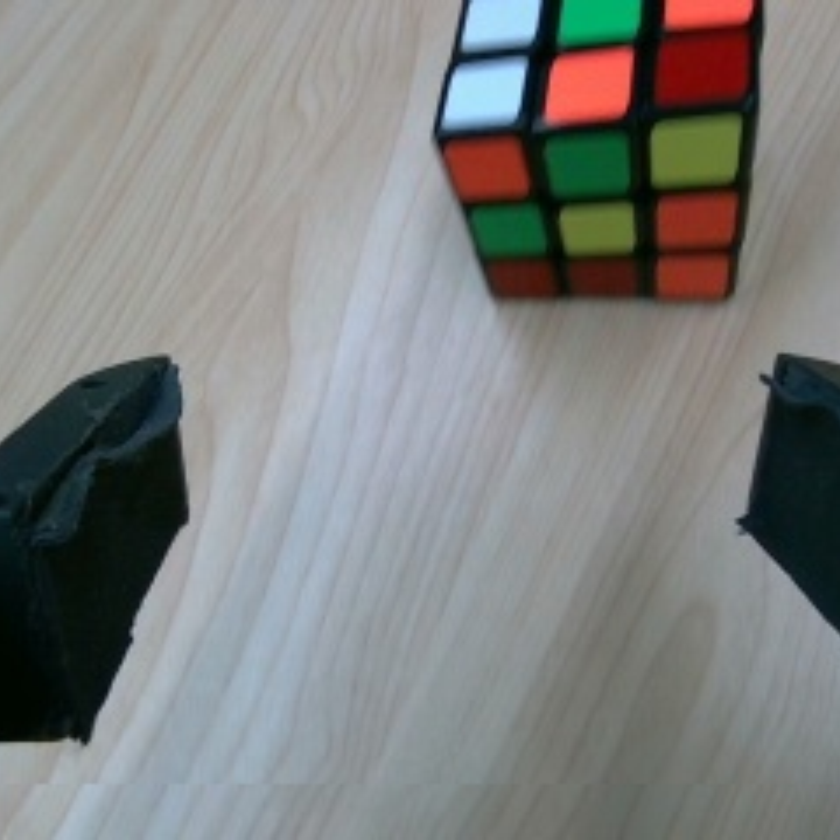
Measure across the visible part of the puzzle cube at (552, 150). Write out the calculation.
Physical span ≈ 5.6 cm
Edge pixels: (439, 150), (750, 150)
Apparent span = 750 - 439 = 311 px
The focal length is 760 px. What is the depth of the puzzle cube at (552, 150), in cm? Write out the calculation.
Distance = focal length × physical span / apparent span = 760 × 5.6 / 311 = 13.7 cm
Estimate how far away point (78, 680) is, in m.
0.072
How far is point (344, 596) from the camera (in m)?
0.166
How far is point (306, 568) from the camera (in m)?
0.171
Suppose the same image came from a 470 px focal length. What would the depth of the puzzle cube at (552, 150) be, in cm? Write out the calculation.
Distance = focal length × physical span / apparent span = 470 × 5.6 / 311 = 8.5 cm
